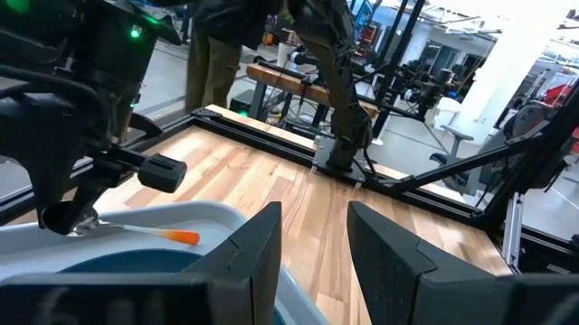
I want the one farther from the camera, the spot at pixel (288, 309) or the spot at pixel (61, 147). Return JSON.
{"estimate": "spot at pixel (288, 309)"}
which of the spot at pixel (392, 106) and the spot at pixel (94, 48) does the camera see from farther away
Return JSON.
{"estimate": "spot at pixel (392, 106)"}
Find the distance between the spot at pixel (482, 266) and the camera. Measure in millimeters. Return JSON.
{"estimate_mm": 535}
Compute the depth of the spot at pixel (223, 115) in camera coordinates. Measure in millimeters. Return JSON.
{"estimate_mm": 802}
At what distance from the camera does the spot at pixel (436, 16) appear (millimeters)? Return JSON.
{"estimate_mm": 4448}
